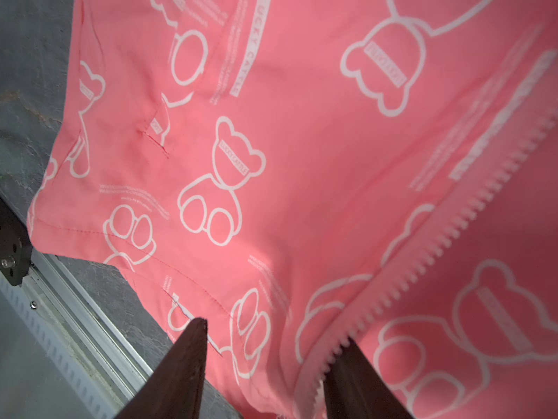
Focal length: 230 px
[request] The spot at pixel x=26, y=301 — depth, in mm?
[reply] 245 mm.
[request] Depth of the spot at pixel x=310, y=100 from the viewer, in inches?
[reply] 4.1 in.
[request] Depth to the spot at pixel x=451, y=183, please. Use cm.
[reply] 9.0 cm.
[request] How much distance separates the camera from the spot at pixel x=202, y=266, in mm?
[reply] 139 mm.
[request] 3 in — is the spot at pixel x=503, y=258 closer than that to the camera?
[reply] No.
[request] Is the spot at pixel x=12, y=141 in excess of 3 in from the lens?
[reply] Yes.
